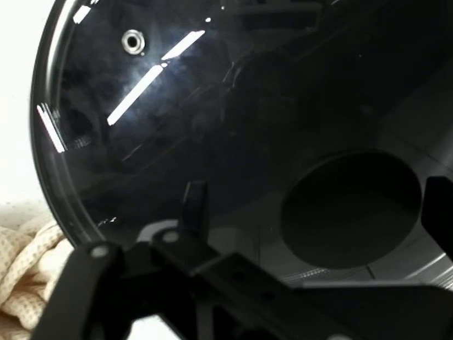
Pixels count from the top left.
Would you mind estimating how wide the round black lid knob is?
2 inches.
Let me know the depth of the round black lid knob.
6 inches.
